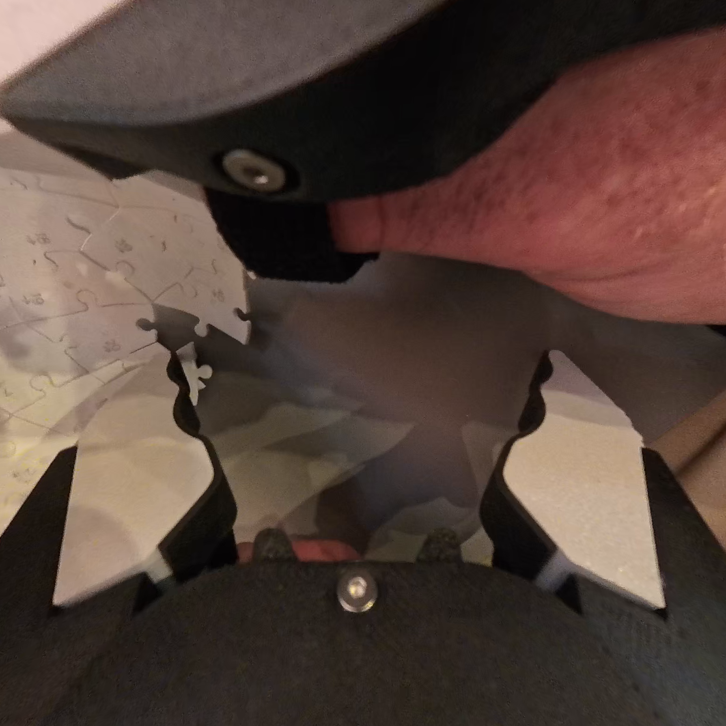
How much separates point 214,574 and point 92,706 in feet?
0.06

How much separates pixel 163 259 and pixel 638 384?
0.603 ft

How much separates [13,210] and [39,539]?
0.09 m

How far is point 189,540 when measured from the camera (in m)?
0.06

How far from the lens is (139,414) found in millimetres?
85

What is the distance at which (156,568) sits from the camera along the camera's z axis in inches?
2.21

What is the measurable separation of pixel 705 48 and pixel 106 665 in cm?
10.3

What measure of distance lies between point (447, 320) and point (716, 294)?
0.08 metres

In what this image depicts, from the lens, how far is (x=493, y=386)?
133 mm

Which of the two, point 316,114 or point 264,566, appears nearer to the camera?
point 316,114

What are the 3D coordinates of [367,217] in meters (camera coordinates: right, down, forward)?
(0.001, -0.024, 0.053)

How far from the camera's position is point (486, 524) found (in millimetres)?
74

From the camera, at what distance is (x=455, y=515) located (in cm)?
13.5

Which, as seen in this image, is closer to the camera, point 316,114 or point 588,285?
point 316,114

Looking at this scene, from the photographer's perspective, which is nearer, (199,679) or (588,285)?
(199,679)

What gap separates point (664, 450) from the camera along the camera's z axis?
14.0cm

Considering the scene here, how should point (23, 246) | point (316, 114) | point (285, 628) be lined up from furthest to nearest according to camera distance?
point (23, 246), point (285, 628), point (316, 114)

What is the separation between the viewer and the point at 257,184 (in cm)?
3.3

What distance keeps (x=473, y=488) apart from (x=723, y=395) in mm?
118

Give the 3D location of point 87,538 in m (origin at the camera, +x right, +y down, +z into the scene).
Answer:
(-0.050, 0.032, 0.059)

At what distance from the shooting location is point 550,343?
13.2 centimetres

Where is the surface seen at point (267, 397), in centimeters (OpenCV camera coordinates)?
(-4.0, 1.4, 13.5)

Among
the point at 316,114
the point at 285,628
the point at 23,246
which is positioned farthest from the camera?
the point at 23,246
